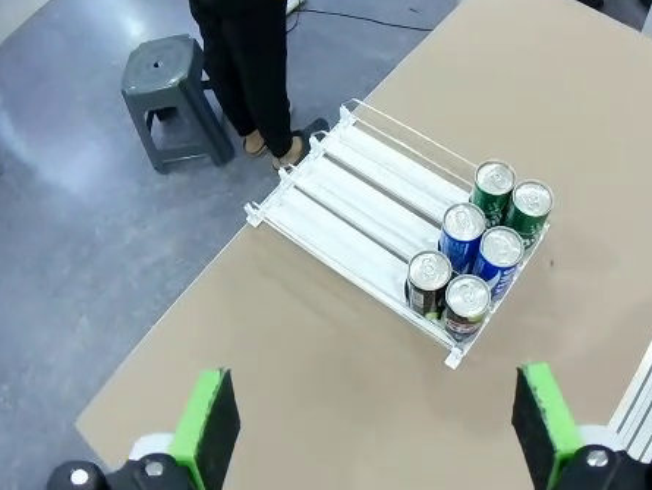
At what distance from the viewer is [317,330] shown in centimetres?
72.1

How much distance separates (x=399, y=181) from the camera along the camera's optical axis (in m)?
0.796

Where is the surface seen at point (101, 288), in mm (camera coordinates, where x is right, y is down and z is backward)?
(-823, 165, -1817)

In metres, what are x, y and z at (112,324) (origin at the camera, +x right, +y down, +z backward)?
(-0.756, 0.286, -1.748)

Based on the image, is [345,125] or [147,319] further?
[147,319]

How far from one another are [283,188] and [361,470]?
17.01 inches

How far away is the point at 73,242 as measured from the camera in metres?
1.920

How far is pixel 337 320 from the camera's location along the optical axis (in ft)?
2.368

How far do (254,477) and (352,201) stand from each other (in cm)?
42.1

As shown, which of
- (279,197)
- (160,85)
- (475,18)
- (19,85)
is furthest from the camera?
(19,85)

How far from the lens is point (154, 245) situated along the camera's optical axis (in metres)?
1.867

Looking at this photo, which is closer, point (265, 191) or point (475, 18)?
point (475, 18)

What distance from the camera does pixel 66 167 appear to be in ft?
6.878

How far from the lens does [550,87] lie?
0.840 m

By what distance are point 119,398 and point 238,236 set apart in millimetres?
305

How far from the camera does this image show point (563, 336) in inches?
26.11

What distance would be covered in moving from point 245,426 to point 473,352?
321mm
